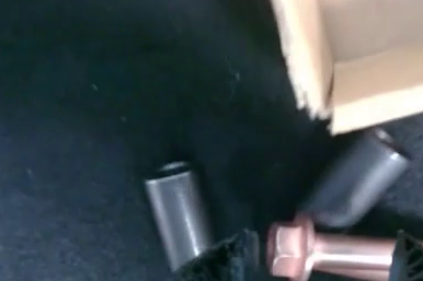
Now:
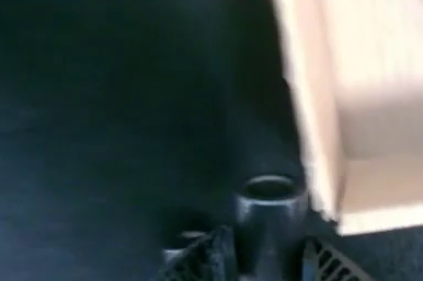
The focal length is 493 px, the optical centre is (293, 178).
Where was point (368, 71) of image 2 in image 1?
out of view
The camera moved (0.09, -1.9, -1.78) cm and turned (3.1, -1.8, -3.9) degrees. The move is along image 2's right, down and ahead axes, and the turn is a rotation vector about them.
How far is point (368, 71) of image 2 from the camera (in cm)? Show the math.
Same point in image 1: out of view, so can't triangulate
Estimated depth ~ 15.2 cm
